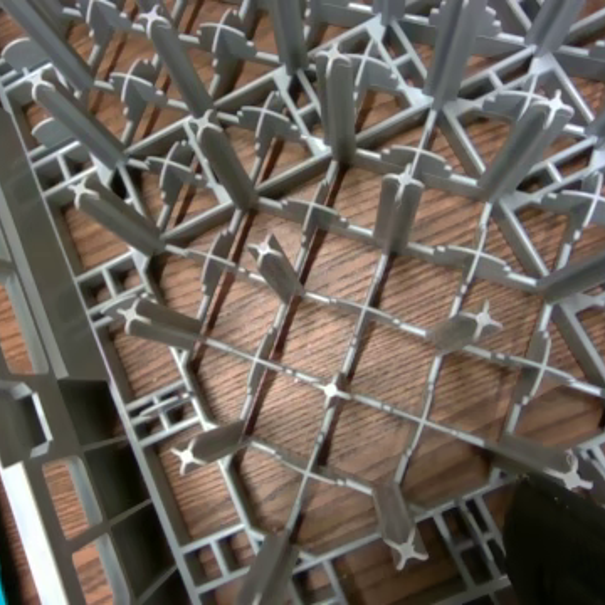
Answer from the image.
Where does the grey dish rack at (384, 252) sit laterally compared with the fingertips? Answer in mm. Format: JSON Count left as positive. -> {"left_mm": -65}
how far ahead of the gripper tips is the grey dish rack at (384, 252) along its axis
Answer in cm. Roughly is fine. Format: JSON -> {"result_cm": 17}
